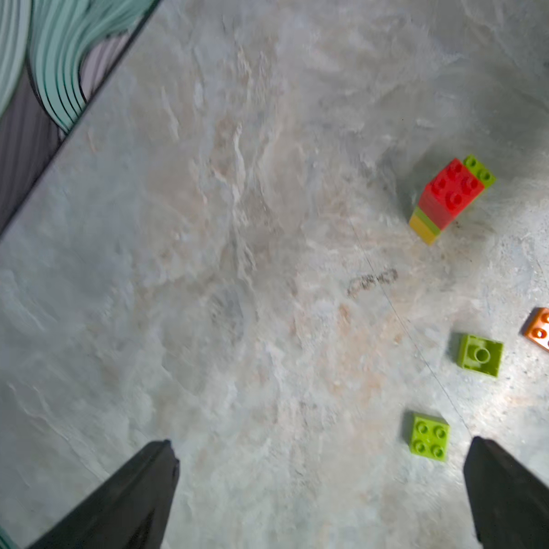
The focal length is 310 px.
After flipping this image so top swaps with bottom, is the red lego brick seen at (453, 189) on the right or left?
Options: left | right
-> right
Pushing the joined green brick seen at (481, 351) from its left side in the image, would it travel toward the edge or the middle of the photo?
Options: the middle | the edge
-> the edge
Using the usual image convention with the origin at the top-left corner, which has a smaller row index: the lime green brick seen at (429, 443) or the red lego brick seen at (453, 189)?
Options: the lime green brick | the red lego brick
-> the red lego brick
